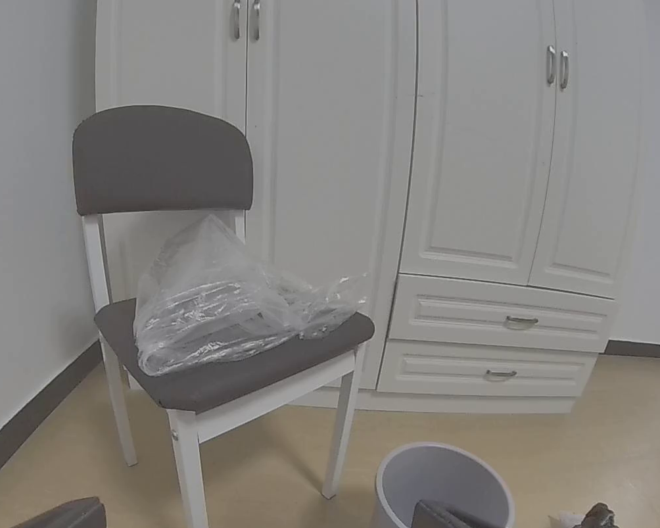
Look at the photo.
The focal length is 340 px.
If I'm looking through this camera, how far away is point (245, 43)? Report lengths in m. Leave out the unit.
0.749
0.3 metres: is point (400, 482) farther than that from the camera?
yes
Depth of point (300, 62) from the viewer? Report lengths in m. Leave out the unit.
0.774
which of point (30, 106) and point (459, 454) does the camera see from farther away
point (30, 106)
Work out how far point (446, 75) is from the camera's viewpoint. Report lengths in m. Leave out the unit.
0.809
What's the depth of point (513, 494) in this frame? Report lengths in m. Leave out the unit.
0.714
